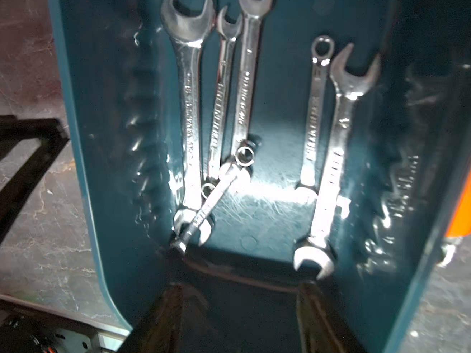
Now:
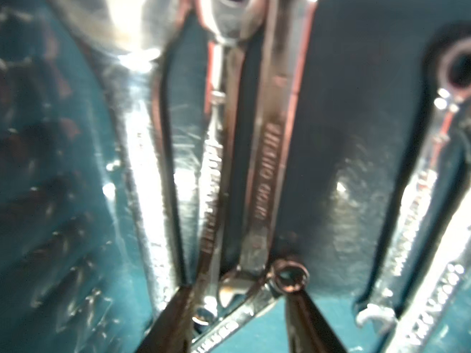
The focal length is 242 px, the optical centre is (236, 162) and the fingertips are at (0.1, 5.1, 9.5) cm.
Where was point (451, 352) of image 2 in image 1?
[348, 220]
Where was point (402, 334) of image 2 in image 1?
[321, 207]
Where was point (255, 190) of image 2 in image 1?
[238, 106]
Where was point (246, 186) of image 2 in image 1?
[234, 106]
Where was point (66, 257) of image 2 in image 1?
[147, 136]
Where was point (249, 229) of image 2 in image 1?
[236, 130]
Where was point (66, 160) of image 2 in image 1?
[155, 88]
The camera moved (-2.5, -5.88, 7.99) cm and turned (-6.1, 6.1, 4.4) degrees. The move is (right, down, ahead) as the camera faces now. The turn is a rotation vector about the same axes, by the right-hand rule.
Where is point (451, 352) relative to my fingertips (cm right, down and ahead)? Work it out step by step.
Same point in image 1: (348, 220)
Lens distortion: small
With the camera's turn undone = (348, 220) rotated by (6.1, -6.1, -4.4) degrees = (319, 184)
Shift in y = 184 − 352 = -168 px
Pixels from centre = 184 − 162 = 22 px
Depth = (focal length × move down − pixels from centre × move ahead) / shift = (242 × (-5.88) − 22 × 7.99) / (-168) = (-1422.96 − 175.78) / (-168) = -1598.74 / (-168) = 9.5 cm
Right of the camera ≈ 8.5 cm
Down from the camera ≈ 7.0 cm
From the fingertips = (right, down, depth) − fingertips = (8.5, 7.0, 9.5) − (0.1, 5.1, 9.5) = (8.4, 1.9, 0.0) cm
Is that point where the fingertips would close? no
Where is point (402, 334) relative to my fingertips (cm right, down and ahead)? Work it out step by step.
Same point in image 1: (321, 207)
Lens distortion: small
With the camera's turn undone = (321, 207) rotated by (6.1, -6.1, -4.4) degrees = (294, 174)
Shift in y = 174 − 334 = -160 px
Pixels from centre = 174 − 162 = 12 px
Depth = (focal length × move down − pixels from centre × move ahead) / shift = (242 × (-5.88) − 12 × 7.99) / (-160) = (-1422.96 − 95.88) / (-160) = -1518.84 / (-160) = 9.5 cm
Right of the camera ≈ 6.5 cm
Down from the camera ≈ 6.4 cm
From the fingertips = (right, down, depth) − fingertips = (6.5, 6.4, 9.5) − (0.1, 5.1, 9.5) = (6.4, 1.3, 0.0) cm
Is that point where the fingertips would close? no
